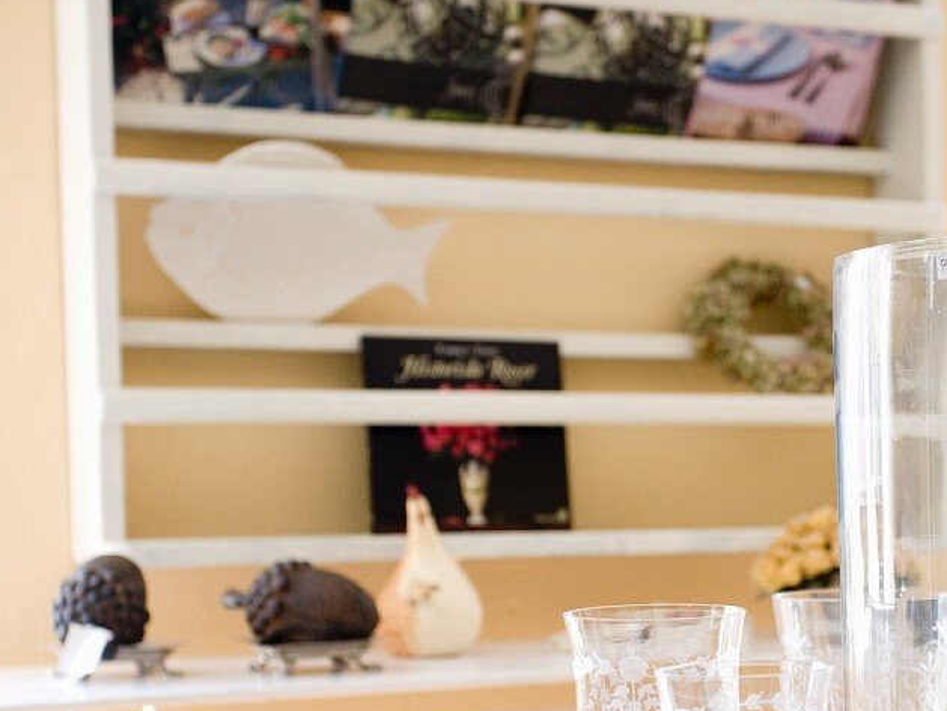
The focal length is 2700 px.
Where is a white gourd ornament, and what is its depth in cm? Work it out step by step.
Position in the image: (428, 594)
Opposite edges: (413, 485), (435, 656)
Size in pixels = sqrt((435 - 413)^2 + (656 - 485)^2) = 172 px
Physical size: about 16.9 cm
Depth = focal length * physical size / size in pixels = 2700 * 16.9 / 172 = 265.3 cm
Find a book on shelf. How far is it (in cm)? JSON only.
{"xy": [434, 24], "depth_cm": 282.9}
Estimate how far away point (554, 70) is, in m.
2.913
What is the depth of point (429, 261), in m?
2.945
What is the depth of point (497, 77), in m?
2.881
